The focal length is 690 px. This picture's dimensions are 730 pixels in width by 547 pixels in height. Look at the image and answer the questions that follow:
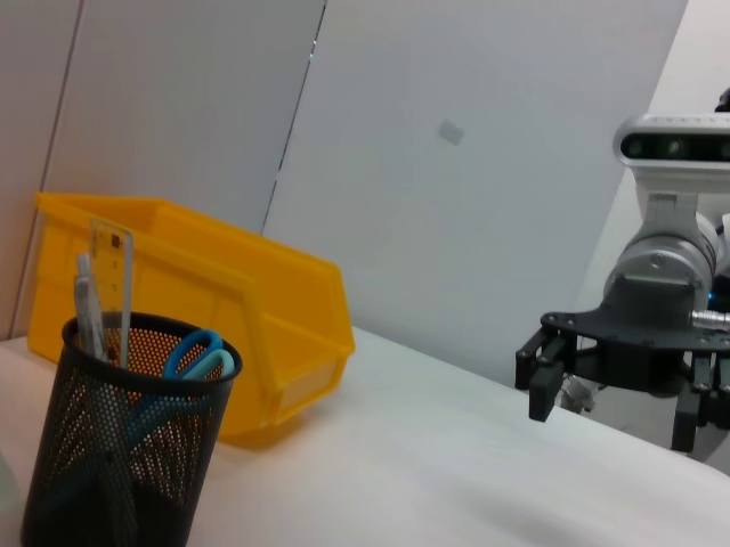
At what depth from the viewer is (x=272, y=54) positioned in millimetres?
764

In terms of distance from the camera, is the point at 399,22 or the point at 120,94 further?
the point at 399,22

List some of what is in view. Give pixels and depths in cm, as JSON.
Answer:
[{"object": "ruler", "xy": [110, 286], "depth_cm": 33.0}]

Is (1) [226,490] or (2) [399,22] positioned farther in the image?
(2) [399,22]

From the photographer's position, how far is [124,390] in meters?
0.29

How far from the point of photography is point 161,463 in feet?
1.02

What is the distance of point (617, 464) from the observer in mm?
665

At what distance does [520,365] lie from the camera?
400 mm

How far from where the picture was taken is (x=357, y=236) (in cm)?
87.2

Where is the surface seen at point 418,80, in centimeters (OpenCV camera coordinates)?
(7.3, -23.4, 82.9)

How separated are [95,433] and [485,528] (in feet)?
0.92

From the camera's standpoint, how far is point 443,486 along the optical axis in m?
0.51

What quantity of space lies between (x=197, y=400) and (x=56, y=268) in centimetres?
24.6

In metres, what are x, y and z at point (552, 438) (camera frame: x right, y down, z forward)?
(0.190, 0.157, 0.679)

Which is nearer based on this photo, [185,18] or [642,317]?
[642,317]

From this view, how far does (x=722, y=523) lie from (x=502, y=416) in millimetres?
207

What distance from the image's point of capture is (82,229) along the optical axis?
48.3 cm

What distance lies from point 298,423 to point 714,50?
219.8 cm
